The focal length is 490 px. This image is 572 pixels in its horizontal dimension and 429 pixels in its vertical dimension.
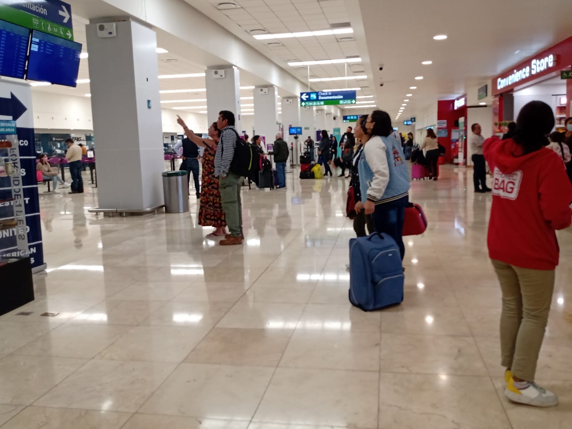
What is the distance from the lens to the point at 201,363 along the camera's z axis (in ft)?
9.89

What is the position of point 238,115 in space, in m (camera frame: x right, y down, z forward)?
(-1.34, -2.80, 13.93)

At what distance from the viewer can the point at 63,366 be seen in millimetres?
3061

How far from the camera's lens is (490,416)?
2343 mm

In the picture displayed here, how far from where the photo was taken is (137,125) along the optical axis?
867cm

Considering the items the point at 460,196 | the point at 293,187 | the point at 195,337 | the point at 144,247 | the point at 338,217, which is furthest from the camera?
the point at 293,187

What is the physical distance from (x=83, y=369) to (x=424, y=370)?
2.01 m

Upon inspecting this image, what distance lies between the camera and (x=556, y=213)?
7.14 ft

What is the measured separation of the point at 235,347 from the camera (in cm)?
324

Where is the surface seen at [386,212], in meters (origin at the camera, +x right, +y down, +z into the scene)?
(0.82, -0.01, 4.02)

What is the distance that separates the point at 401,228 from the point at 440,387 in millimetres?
1702

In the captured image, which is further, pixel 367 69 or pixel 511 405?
pixel 367 69

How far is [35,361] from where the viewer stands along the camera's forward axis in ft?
10.3

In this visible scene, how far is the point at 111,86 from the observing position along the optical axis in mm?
8665

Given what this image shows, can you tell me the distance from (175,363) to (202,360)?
16 centimetres

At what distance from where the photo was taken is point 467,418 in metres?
2.33

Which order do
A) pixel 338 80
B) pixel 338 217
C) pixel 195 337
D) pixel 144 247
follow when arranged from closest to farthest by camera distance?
1. pixel 195 337
2. pixel 144 247
3. pixel 338 217
4. pixel 338 80

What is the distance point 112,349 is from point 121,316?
0.65m

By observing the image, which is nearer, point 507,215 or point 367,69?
point 507,215

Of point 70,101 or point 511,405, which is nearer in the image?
point 511,405

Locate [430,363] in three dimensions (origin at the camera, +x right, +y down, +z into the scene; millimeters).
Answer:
(841, 866, 2900)

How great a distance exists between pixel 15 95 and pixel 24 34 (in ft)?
7.05

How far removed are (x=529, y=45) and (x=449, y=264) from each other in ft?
24.7
